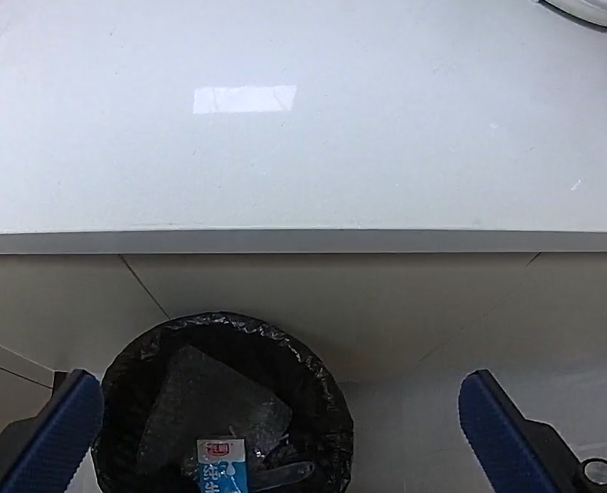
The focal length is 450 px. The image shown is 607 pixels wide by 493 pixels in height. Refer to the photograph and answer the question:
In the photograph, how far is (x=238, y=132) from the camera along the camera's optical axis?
347 millimetres

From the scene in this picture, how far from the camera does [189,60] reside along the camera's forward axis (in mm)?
387

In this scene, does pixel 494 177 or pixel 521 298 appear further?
pixel 521 298

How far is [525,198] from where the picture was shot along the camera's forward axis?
1.071 ft

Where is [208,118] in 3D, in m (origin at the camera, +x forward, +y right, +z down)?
(0.353, -0.077, -0.105)

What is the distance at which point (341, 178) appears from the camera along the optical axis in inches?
12.90

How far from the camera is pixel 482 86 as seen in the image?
38.2 cm

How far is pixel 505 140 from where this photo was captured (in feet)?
1.157

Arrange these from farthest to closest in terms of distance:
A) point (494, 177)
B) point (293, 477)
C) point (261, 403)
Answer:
point (261, 403)
point (293, 477)
point (494, 177)

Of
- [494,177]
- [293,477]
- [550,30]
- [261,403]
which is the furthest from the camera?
[261,403]

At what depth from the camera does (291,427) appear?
2.111 ft

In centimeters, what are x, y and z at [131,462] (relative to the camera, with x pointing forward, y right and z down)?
(46.9, -20.6, 26.1)

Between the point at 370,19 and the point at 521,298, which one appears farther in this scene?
the point at 521,298

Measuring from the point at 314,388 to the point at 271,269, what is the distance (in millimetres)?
168

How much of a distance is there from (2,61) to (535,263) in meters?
0.619

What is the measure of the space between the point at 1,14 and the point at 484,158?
2.041 feet

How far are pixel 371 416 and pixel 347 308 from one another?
25.72 inches

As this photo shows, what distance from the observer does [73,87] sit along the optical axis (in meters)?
0.374

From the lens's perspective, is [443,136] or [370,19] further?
[370,19]

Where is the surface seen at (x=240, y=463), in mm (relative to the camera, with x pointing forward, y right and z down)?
(545, -82, 289)

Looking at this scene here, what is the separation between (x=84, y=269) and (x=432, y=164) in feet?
1.105

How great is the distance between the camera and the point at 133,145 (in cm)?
34.0

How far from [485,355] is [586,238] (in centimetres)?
52.7
